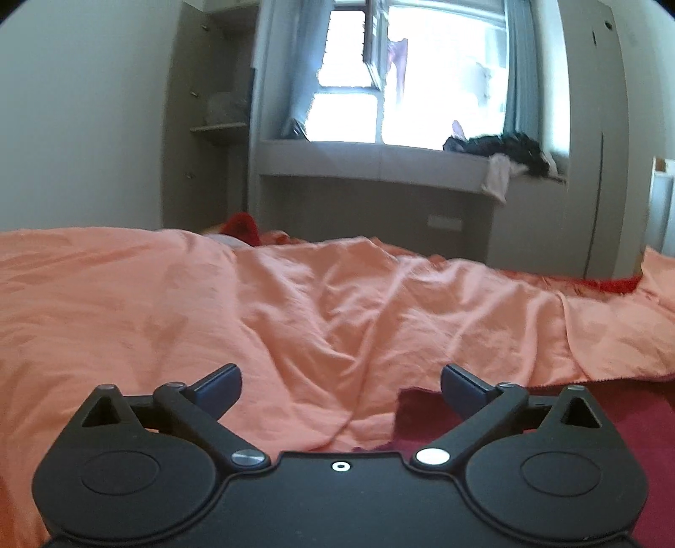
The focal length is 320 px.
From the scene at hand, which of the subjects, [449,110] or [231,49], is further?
[449,110]

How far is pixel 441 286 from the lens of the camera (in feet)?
1.830

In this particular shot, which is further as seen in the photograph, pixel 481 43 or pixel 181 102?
pixel 481 43

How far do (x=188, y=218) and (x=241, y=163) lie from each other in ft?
2.065

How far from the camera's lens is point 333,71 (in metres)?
2.013

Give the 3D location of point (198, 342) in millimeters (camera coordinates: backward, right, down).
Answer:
(-317, -158, 55)

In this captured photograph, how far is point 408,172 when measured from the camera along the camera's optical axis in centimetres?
159.2

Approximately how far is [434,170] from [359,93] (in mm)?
1036

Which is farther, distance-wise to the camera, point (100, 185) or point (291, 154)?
point (291, 154)

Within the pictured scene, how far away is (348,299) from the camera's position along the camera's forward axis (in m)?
0.512

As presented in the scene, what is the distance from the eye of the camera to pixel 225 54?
1704 millimetres

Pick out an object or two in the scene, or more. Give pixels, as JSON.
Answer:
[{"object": "dark red flat cloth", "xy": [624, 417]}]

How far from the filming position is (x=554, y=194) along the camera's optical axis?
1.482 meters

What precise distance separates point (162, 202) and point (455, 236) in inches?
77.24

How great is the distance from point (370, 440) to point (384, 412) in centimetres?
3.9

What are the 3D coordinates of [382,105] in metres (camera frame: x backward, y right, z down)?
(-2.051, 0.290, -1.395)

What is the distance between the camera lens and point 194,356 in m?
0.291

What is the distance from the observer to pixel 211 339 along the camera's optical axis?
33.2 centimetres
